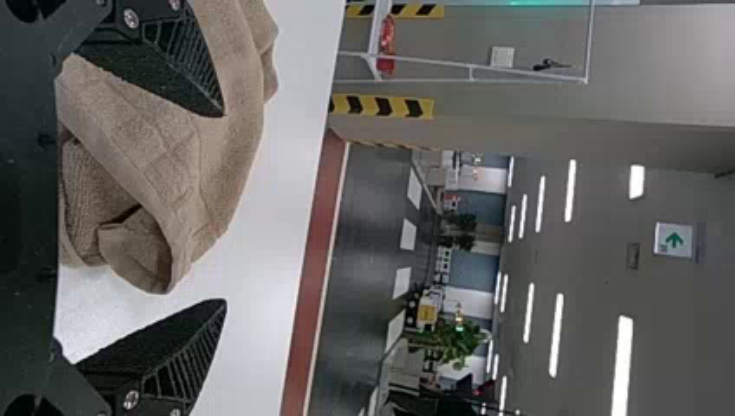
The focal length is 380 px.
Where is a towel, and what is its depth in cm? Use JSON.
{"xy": [156, 160], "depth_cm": 25.5}
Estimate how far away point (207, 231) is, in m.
0.33
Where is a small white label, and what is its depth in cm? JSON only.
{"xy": [675, 234], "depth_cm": 266.5}
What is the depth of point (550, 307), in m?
6.48
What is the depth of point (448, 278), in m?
14.81
